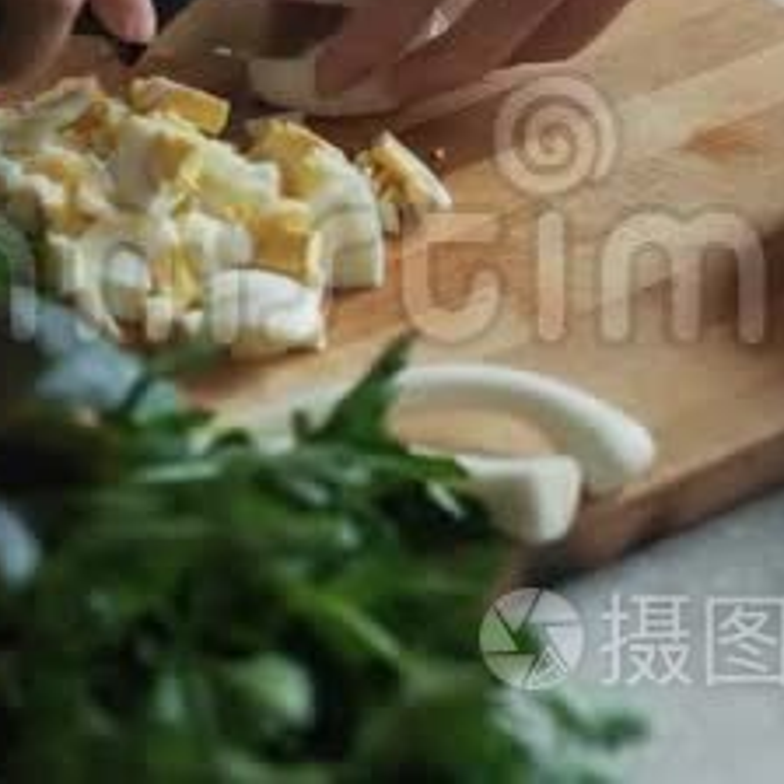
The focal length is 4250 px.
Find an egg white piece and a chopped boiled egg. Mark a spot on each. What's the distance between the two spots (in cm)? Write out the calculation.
Egg white piece: pixel (260, 313), depth ~ 94.0 cm
Chopped boiled egg: pixel (173, 204), depth ~ 95.6 cm
Gap across the image ~ 3.1 cm
Depth gap = 95.6 - 94.0 = 1.6 cm
Distance = sqrt(gap across the image**2 + depth gap**2) = sqrt(3.1**2 + 1.6**2) = 3.5 cm
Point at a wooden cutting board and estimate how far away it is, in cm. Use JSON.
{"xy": [502, 278], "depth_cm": 97.5}
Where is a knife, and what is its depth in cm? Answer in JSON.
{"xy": [180, 19], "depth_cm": 104.6}
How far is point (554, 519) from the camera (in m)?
0.893
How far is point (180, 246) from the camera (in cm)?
94.9
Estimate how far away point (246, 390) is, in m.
0.943
